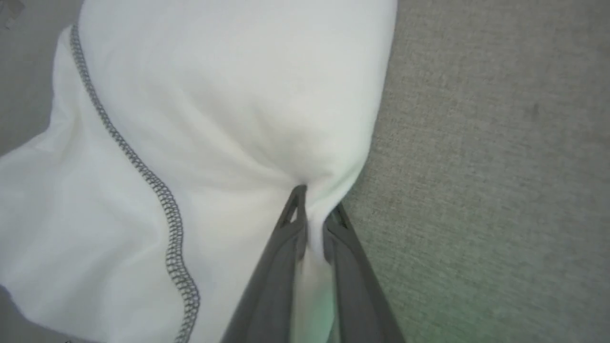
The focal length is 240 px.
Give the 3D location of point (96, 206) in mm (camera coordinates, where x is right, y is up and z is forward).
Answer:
(-132, -23, 144)

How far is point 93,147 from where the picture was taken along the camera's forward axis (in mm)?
149

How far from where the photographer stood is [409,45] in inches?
4.23

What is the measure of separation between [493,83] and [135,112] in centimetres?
18.4

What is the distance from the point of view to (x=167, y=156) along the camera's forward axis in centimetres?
13.7

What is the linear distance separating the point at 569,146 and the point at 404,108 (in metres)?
0.059

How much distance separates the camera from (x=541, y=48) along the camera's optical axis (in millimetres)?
89

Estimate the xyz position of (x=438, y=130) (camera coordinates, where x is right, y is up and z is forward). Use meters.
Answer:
(0.054, 0.016, 0.094)

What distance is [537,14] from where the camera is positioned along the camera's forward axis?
3.67 inches

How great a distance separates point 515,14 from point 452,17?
0.025 m

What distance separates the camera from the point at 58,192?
150mm

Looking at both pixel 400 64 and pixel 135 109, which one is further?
pixel 135 109

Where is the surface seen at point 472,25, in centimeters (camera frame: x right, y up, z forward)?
(7.4, 6.4, 10.0)

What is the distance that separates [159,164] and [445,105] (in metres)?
0.153

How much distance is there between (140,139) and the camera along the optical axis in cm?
14.2

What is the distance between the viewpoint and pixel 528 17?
0.094m

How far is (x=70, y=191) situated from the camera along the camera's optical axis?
149 millimetres

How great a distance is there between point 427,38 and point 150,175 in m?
0.165

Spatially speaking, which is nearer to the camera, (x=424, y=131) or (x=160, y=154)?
(x=424, y=131)
